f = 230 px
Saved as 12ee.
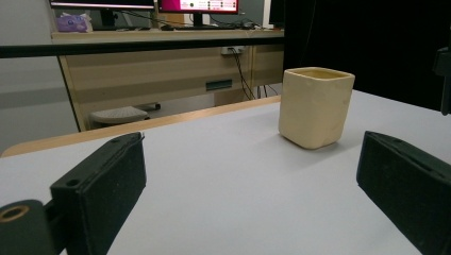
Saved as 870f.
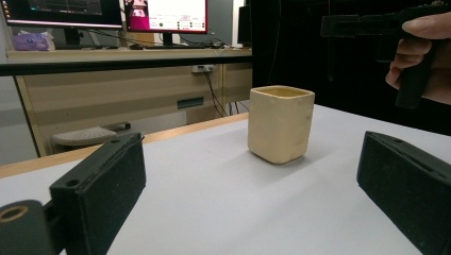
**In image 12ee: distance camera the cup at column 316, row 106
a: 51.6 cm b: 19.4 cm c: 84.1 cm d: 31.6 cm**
d: 31.6 cm

